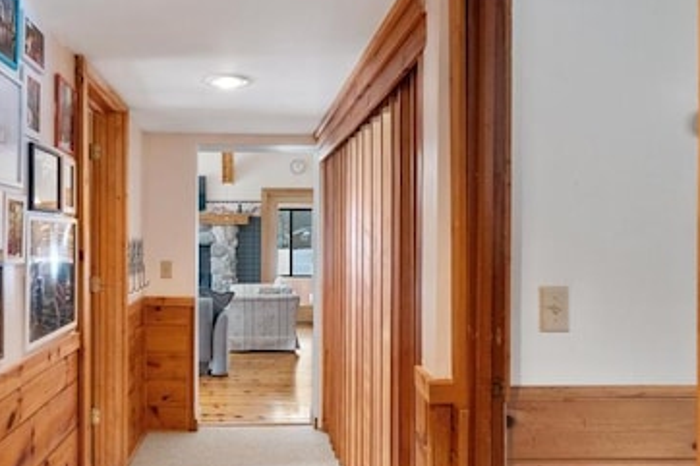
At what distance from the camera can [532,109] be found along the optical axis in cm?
167

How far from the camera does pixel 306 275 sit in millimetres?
9919

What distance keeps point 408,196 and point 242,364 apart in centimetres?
445

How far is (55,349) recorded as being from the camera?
6.60ft

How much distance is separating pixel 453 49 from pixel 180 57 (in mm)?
1303

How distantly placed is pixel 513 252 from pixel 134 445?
2838mm

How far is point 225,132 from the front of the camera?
158 inches

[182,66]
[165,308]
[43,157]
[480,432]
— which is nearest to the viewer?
[480,432]

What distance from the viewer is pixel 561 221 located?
5.48 feet

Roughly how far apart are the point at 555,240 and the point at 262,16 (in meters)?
1.17

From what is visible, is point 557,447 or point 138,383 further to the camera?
point 138,383

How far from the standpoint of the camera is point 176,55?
96.1 inches

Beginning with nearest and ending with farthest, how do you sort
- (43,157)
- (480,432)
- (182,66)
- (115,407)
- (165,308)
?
(480,432) → (43,157) → (182,66) → (115,407) → (165,308)

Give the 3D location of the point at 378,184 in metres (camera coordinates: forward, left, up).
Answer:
(2.67, -0.11, 0.20)

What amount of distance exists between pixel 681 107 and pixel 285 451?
9.23 ft

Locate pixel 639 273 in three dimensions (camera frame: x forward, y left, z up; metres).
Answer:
(1.69, -0.73, -0.11)

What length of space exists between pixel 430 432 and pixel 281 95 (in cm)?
207

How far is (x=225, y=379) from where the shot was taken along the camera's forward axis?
216 inches

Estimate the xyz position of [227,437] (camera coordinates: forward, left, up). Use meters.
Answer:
(3.83, 0.80, -1.33)

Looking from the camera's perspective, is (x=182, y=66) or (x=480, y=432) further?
(x=182, y=66)

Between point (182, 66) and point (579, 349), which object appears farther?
point (182, 66)

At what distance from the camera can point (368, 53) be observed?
7.93ft

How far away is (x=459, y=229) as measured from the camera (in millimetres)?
1606
